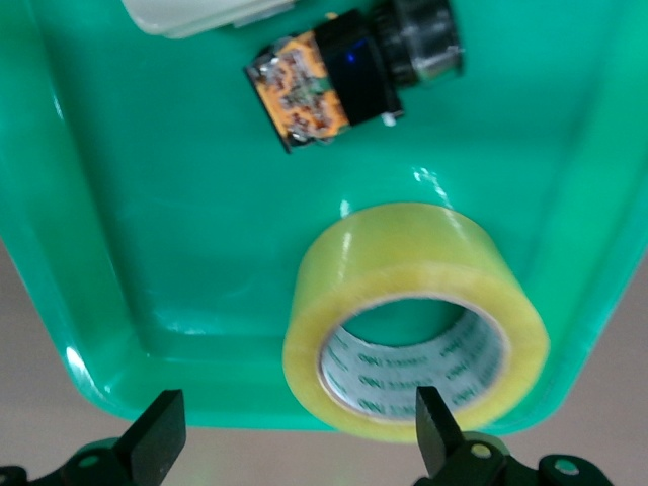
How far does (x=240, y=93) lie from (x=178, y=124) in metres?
0.030

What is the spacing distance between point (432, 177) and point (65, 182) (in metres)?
0.160

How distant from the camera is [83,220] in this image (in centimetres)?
18.1

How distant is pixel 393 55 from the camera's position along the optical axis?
0.122m

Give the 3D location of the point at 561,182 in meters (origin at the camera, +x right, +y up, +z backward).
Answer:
(0.103, 0.028, -0.171)

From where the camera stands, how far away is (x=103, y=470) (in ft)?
0.325

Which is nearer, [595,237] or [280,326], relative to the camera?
[595,237]

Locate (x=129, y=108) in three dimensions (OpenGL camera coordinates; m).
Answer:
(-0.081, 0.057, -0.160)

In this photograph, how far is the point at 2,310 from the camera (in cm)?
22.4

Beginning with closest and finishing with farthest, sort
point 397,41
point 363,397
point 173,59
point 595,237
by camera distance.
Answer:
point 397,41 → point 173,59 → point 595,237 → point 363,397

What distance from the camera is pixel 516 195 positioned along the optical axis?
0.176 m

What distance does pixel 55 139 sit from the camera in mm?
160

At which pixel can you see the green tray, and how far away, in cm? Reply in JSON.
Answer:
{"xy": [182, 201], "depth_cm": 18.2}

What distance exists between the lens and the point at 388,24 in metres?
0.119

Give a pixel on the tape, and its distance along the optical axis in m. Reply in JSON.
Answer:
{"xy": [415, 324], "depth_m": 0.221}

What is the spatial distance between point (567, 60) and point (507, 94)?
2.3cm

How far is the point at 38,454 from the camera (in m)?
0.306

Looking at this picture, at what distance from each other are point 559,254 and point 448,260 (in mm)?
76
